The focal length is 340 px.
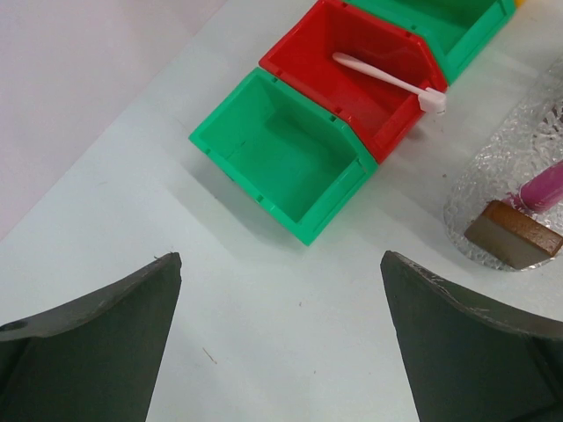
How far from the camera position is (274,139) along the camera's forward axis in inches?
18.02

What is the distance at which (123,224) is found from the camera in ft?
1.597

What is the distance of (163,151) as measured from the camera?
507 mm

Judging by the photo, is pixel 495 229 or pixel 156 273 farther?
pixel 495 229

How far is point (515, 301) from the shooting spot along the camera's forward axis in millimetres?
330

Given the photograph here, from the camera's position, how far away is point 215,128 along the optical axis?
0.414 meters

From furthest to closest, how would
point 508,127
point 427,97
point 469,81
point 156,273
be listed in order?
point 469,81, point 508,127, point 427,97, point 156,273

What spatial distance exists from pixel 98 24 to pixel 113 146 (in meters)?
0.171

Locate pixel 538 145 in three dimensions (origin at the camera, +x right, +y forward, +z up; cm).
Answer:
(27.3, 36.5, 7.3)

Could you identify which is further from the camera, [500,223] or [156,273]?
[500,223]

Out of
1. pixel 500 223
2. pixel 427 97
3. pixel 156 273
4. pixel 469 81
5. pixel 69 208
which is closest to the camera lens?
pixel 156 273

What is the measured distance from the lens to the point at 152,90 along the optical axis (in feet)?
1.805

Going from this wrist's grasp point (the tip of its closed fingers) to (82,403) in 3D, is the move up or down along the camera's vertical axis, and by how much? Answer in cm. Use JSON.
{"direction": "down", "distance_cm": 2.6}

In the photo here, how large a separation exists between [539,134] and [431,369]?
37.9 cm

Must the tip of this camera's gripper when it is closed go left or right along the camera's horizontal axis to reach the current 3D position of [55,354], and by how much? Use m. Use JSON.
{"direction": "left", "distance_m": 0.045}

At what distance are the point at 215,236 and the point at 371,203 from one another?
198 millimetres

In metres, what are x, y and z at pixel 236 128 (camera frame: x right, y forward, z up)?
(-0.062, 0.438, 0.108)

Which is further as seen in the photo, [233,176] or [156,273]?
[233,176]

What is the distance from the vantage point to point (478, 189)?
1.211ft

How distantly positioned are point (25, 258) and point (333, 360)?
18.93 inches

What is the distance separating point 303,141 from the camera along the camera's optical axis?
444 millimetres

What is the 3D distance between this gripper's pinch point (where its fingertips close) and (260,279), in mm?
266

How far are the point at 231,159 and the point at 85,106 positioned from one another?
24.1 centimetres

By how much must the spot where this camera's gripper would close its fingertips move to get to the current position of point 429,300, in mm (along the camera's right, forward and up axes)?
(44, -50, -7)

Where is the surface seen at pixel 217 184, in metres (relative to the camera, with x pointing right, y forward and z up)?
(-0.090, 0.464, 0.040)

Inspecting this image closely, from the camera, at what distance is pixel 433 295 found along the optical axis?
0.318ft

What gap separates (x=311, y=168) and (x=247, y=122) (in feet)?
0.340
